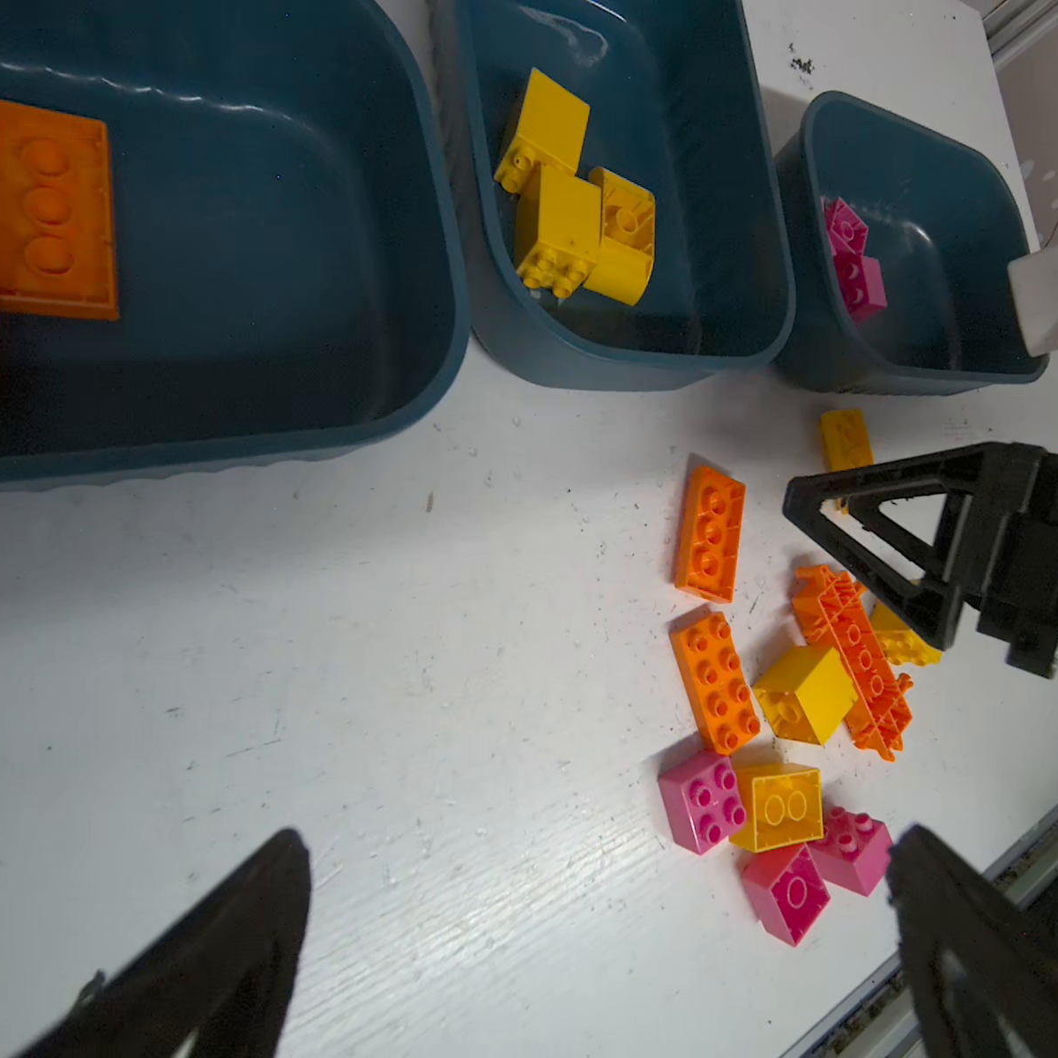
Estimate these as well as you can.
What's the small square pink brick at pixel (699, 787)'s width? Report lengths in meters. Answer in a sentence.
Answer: The real width of the small square pink brick at pixel (699, 787) is roughly 0.035 meters.
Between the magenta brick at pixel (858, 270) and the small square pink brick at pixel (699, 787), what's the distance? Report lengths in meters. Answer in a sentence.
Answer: The magenta brick at pixel (858, 270) and the small square pink brick at pixel (699, 787) are 0.317 meters apart.
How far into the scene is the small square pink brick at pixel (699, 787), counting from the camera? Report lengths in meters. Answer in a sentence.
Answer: From where the picture was taken, the small square pink brick at pixel (699, 787) is about 0.275 meters away.
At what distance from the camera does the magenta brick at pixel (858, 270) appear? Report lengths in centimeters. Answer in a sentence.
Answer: The magenta brick at pixel (858, 270) lies at roughly 39.0 centimeters from the camera.
